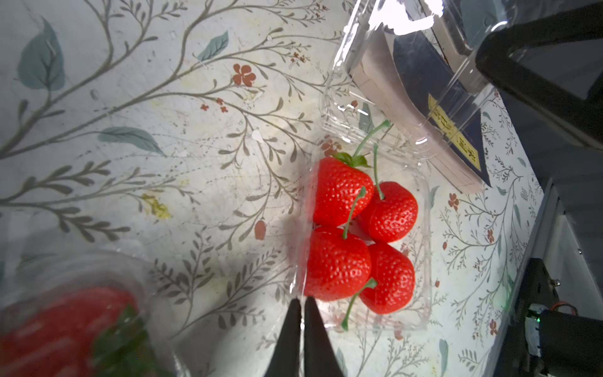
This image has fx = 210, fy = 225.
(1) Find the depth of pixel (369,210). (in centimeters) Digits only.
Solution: 13.7
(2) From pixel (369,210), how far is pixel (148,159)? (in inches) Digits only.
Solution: 5.0
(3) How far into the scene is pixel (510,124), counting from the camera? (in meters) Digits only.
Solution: 0.348
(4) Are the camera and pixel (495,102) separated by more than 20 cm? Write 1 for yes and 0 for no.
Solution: 1
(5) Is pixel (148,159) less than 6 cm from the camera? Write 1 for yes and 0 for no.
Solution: 0
